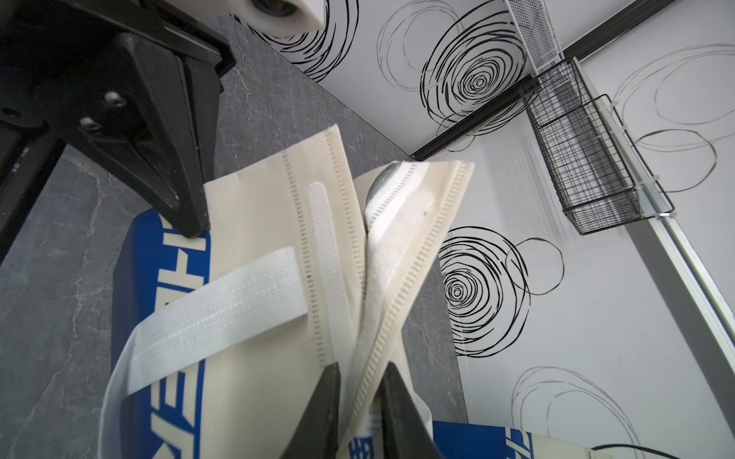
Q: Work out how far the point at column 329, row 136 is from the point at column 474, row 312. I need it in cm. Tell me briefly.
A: My estimate is 66.4 cm.
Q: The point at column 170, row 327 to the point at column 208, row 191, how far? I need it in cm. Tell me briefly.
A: The distance is about 6.1 cm.
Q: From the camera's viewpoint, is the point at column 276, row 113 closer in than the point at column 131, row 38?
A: No
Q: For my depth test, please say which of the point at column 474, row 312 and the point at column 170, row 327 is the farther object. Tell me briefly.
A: The point at column 474, row 312 sits farther back.
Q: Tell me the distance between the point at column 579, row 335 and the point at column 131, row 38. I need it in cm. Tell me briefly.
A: It's about 71.5 cm.
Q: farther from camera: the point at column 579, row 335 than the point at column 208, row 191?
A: Yes
